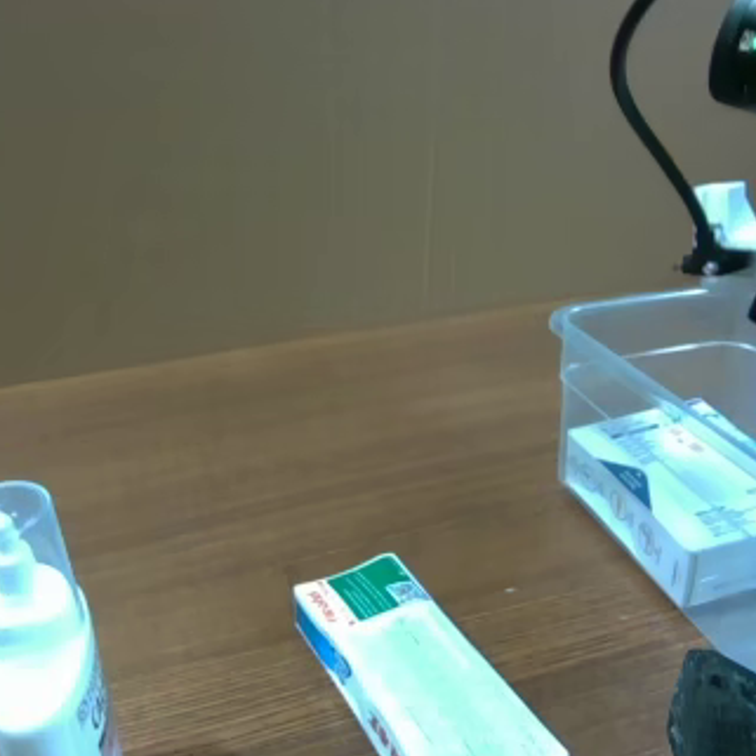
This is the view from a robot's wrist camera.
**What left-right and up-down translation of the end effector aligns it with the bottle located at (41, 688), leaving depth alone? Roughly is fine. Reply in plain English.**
Correction is 68 mm to the left and 78 mm down.

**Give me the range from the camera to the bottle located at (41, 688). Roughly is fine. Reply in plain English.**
That's 197 mm.

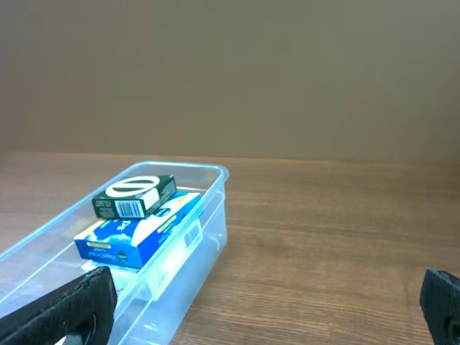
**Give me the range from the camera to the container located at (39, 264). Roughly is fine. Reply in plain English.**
That's 288 mm.

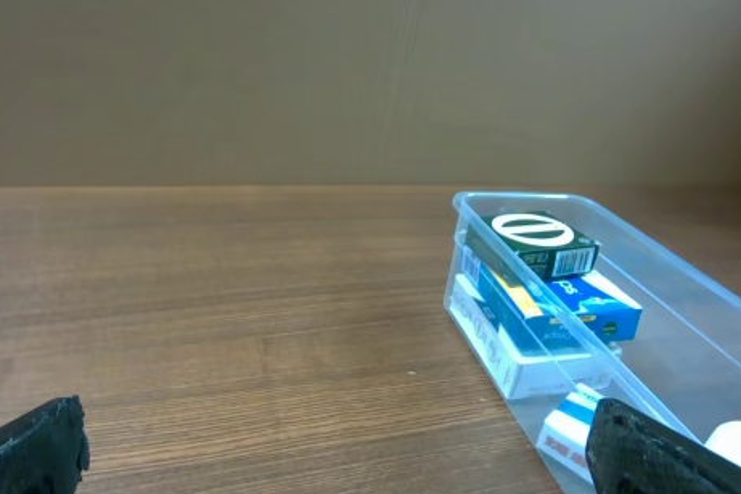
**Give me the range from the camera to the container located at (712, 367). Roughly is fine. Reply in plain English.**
That's 348 mm.

